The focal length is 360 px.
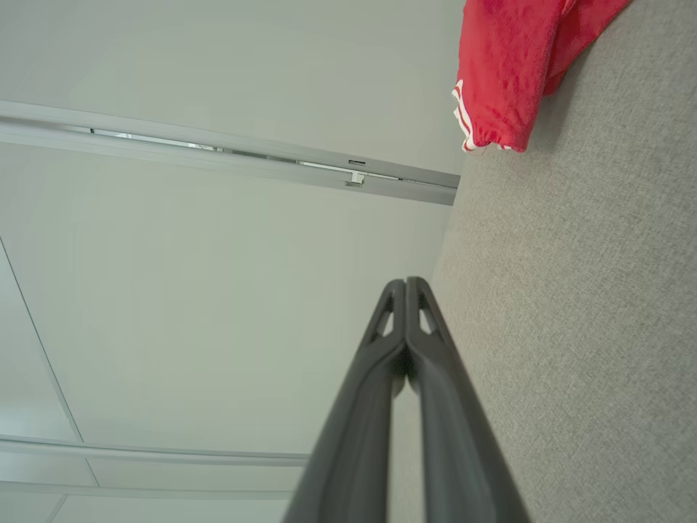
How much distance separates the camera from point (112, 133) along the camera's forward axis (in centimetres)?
63.3

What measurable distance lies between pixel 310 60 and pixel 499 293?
1.670 ft

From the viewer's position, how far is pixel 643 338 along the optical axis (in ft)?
0.436

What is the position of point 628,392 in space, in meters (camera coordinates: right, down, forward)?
(0.120, 0.057, 0.139)

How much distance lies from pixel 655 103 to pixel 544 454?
186mm

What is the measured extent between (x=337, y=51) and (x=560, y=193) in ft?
1.659

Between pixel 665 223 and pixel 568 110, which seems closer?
pixel 665 223

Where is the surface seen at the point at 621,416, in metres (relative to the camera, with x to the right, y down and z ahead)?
(0.120, 0.069, 0.142)

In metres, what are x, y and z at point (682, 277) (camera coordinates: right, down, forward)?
(0.128, 0.006, 0.121)

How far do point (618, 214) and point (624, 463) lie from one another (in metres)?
0.112

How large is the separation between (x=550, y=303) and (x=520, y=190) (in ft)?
0.262

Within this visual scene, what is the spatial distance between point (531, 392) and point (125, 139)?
0.710m

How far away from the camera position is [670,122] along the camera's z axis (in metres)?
0.131

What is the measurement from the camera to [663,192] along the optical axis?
0.130 m

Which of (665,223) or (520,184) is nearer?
(665,223)

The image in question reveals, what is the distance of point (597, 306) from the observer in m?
0.156

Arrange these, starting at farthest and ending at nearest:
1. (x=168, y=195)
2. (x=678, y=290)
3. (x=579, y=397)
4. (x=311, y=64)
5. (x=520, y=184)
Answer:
1. (x=168, y=195)
2. (x=311, y=64)
3. (x=520, y=184)
4. (x=579, y=397)
5. (x=678, y=290)

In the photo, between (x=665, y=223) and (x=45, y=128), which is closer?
(x=665, y=223)

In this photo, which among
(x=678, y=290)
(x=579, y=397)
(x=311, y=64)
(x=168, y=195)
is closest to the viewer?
(x=678, y=290)

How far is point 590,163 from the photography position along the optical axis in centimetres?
16.8

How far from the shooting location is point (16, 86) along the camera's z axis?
0.603 m

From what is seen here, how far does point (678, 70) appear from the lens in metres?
0.128

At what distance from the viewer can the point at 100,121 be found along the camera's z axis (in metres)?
0.624
